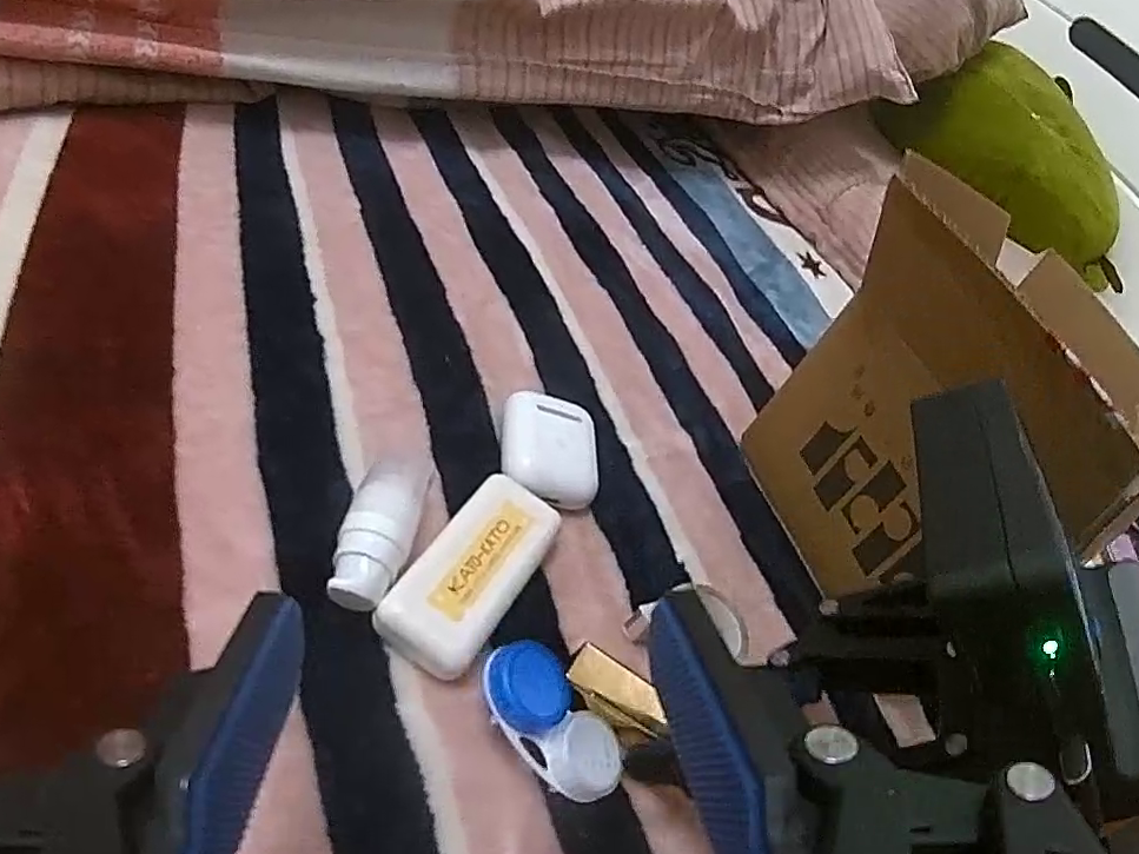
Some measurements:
Q: If I pad the canvas so the green plush toy ends up centred, which side needs the extra padding, right or left?
[A] left [B] right
A: B
Q: Which side of the photo, bottom or top, should a crop start from so that the green plush toy disappears before the small white bottle at (x=373, y=540)?
[A] bottom [B] top
A: B
Q: Counting objects from the left edge of the photo, would the small white bottle at (x=373, y=540) be counted before the green plush toy?
[A] no [B] yes
A: B
Q: Going by the picture, should the open cardboard box at (x=856, y=421) be shifted right or left to make it more off-centre?
[A] right [B] left
A: A
Q: Considering only the small white bottle at (x=373, y=540) and the green plush toy, is the green plush toy in the background or the foreground?
[A] the background [B] the foreground
A: A
